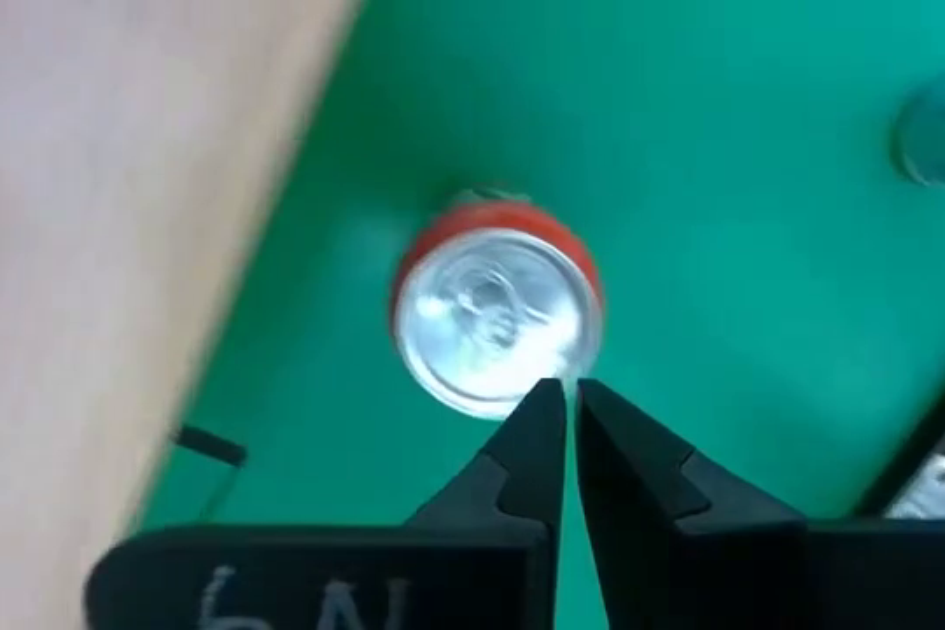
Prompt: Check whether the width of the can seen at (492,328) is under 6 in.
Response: Yes

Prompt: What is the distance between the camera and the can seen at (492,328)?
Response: 162 mm

